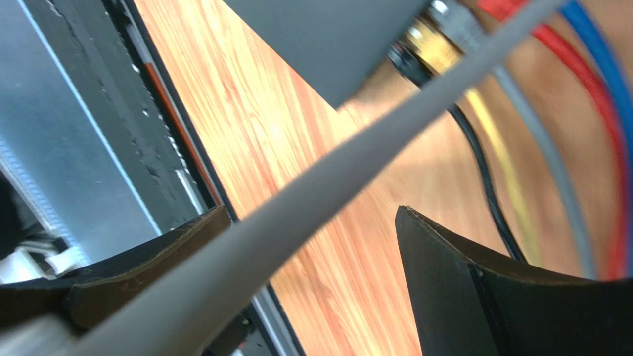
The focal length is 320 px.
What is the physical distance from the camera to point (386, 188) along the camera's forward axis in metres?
0.223

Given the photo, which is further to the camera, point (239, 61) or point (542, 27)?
point (239, 61)

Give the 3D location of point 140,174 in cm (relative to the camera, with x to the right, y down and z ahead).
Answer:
(-20.0, -0.3, 36.9)

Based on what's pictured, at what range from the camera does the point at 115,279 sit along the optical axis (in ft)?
0.225

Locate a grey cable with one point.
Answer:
(386, 133)

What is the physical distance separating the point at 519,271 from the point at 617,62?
0.372ft

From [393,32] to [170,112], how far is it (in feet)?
0.759

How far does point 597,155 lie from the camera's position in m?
0.154

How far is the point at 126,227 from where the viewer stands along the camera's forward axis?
464 millimetres

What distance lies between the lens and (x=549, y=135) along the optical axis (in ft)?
0.521

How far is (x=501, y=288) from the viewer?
6.5 centimetres

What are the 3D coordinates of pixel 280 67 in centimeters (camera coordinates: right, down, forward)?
(-2.2, -7.5, 22.0)

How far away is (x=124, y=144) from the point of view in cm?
35.5

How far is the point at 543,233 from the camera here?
18.4 centimetres

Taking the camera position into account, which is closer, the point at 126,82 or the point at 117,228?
the point at 126,82

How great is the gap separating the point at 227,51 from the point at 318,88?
0.306 ft

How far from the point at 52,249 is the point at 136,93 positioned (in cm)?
54.2

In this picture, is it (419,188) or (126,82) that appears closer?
(419,188)
